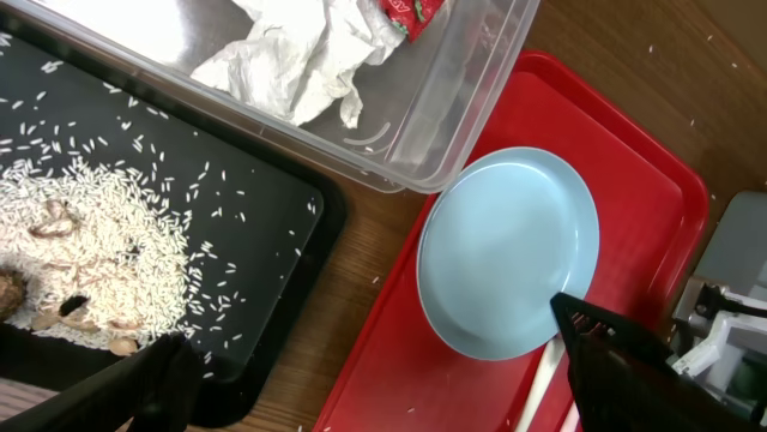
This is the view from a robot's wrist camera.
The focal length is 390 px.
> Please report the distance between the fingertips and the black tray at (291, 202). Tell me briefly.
Close to 209 millimeters.
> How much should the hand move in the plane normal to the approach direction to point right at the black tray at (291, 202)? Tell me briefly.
Move 68 millimeters to the left and 45 millimeters down.
